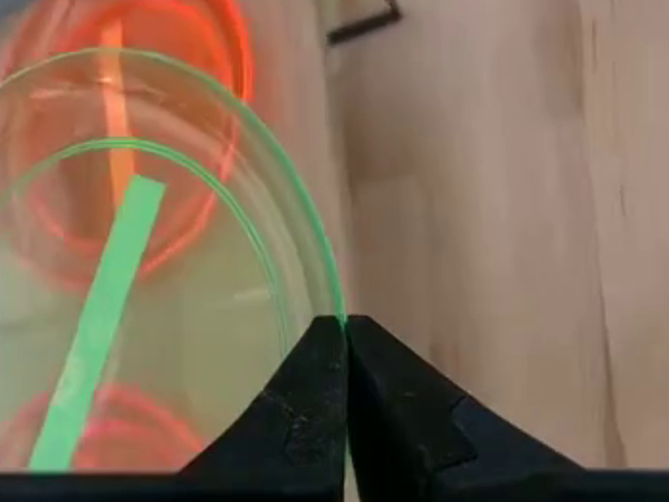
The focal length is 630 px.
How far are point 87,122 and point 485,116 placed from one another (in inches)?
10.69

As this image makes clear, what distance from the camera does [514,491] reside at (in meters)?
0.045

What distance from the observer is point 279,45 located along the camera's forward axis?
250mm

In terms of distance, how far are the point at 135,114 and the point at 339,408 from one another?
9.8 centimetres

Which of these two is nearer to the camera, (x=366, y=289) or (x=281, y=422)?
(x=281, y=422)

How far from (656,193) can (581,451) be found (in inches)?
5.35

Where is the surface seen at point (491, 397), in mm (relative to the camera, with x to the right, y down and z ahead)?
(84, 79, 348)

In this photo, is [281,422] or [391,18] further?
[391,18]

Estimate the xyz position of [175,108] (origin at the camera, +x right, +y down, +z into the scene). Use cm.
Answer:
(-3.7, -3.3, 14.2)

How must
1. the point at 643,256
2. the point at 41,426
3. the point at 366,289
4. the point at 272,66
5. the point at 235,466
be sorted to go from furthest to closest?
the point at 366,289 → the point at 643,256 → the point at 272,66 → the point at 41,426 → the point at 235,466

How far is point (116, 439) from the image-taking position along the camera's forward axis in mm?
129

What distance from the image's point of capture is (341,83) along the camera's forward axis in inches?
16.08

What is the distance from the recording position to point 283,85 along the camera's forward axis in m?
0.247

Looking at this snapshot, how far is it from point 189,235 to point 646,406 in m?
0.273

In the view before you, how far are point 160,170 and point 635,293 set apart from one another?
27.2cm

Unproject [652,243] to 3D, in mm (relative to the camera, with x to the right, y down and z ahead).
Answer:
(159, -4, 326)

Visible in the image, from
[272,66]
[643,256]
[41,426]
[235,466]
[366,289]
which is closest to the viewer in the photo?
[235,466]

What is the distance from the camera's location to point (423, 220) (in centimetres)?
37.5

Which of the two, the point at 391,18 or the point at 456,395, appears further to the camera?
the point at 391,18

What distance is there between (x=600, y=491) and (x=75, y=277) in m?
0.123

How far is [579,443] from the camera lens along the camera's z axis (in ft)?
1.078

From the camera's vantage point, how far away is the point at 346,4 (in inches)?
16.28

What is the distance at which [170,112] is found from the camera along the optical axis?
0.142 metres
